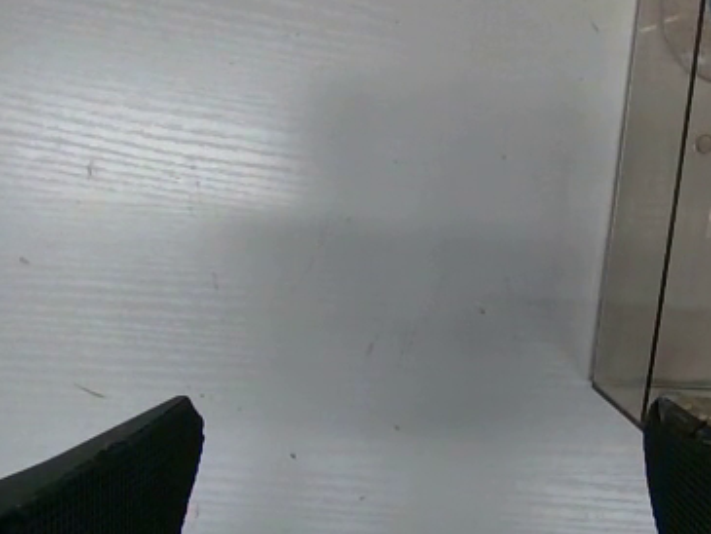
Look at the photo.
Distance of pixel <558, 51> from camera < 490 millimetres?
Yes.
Pixel <96, 353> is how far from the camera? Use millimetres.
Somewhere near 321 millimetres.
How far is pixel <581, 340> from where the picture was taken? Use millimetres.
About 329 millimetres.
Could you estimate how far pixel <49, 67> is from the camera? Use millimetres.
That's 306 millimetres.
Give an estimate of the distance between pixel <694, 396> and pixel <351, 240>. Use millimetres.
Looks like 164 millimetres.
